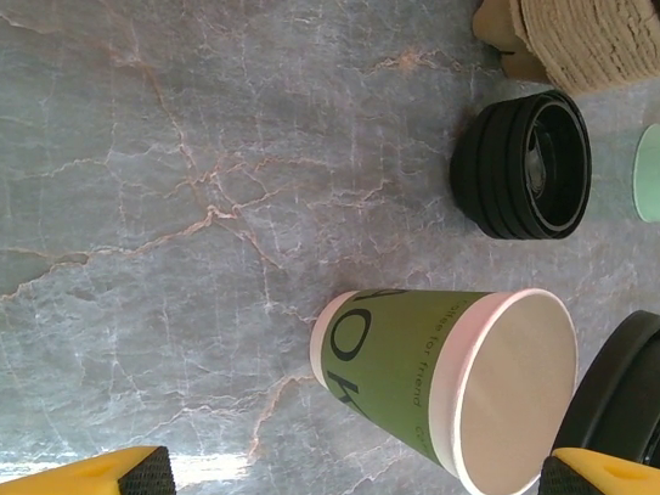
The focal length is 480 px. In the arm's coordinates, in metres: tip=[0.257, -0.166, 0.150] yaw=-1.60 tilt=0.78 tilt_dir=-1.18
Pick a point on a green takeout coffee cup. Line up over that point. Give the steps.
Green takeout coffee cup: pixel (405, 365)
Where the gripper would land: (131, 340)
Error right in the picture ~ 0.079 m
Error up in the picture ~ -0.010 m
Picture right, in the arm's axes = (cos(yaw), sin(yaw)) = (cos(-1.60), sin(-1.60)) = (-0.029, -1.000)
Picture up, in the arm's axes = (-sin(yaw), cos(yaw)) = (1.000, -0.029)
Move = error right * picture right + error up * picture up = 0.079 * (-0.029, -1.000) + (-0.010) * (1.000, -0.029) = (-0.012, -0.079) m
New position = tip + move = (0.257, -0.166) + (-0.012, -0.079) = (0.245, -0.245) m
Length of the move = sqrt((-0.012)**2 + (-0.079)**2) = 0.080 m
Lined up to begin with (within 0.02 m)? 0.080 >= 0.02, so no
